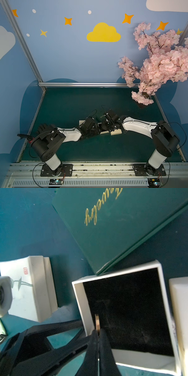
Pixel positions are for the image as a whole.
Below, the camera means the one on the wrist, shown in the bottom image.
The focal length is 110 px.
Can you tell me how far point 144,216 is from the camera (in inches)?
2.82

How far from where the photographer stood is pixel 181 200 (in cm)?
6.2

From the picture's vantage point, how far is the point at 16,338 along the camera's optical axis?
13.5 centimetres

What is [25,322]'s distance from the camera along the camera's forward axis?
0.246 meters

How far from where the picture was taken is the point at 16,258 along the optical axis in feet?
0.705

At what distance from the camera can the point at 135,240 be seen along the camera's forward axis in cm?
7.8

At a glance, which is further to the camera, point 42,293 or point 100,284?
point 42,293

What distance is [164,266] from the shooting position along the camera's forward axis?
0.100 m

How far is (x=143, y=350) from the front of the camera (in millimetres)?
110

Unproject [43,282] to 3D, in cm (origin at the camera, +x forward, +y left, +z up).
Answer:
(15.7, 7.5, 0.0)

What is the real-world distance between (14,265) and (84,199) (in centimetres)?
13.5

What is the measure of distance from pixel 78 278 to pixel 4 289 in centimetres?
8.1

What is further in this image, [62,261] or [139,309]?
[62,261]

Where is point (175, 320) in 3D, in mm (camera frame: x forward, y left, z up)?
(89, -70, -31)

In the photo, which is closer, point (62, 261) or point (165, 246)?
point (165, 246)

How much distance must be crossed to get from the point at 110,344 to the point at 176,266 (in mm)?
103

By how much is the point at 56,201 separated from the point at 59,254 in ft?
0.220
